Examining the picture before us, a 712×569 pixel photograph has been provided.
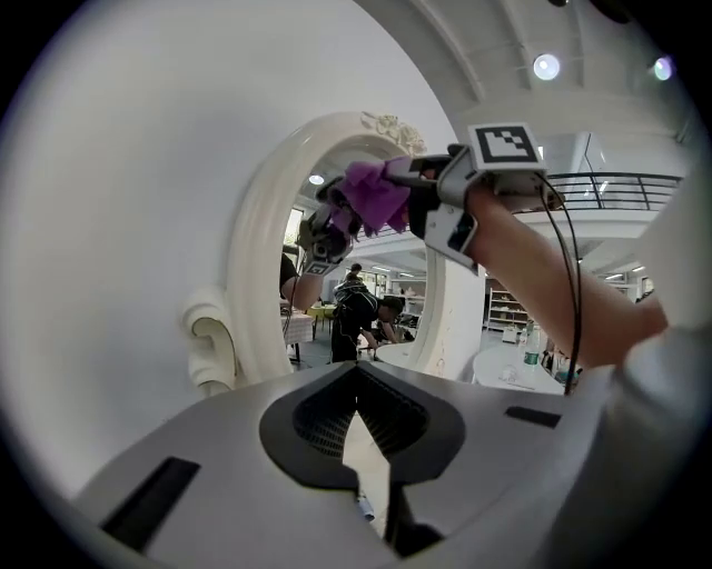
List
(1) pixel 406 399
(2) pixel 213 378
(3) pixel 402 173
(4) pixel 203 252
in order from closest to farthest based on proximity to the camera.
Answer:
(1) pixel 406 399, (2) pixel 213 378, (4) pixel 203 252, (3) pixel 402 173

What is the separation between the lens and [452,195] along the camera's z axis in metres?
0.14

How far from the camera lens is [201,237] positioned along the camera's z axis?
135 millimetres

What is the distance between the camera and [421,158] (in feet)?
0.54

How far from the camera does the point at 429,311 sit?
46.7 cm

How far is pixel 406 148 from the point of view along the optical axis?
0.32 meters

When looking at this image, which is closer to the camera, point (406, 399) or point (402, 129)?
point (406, 399)

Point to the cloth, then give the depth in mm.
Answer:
[374,195], 223 mm

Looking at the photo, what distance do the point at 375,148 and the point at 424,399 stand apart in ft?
1.36

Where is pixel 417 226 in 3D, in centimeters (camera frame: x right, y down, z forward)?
(8.1, -7.4, 20.5)

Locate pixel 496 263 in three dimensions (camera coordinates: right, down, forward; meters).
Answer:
(0.148, -0.020, 0.145)

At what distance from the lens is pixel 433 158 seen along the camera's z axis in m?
0.15

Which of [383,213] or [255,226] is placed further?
[383,213]

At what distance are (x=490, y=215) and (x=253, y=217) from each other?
0.748 feet

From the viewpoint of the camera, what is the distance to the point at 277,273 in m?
0.16

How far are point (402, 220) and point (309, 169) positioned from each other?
0.14m

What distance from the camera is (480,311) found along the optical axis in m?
1.18

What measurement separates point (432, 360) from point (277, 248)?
1.548 feet
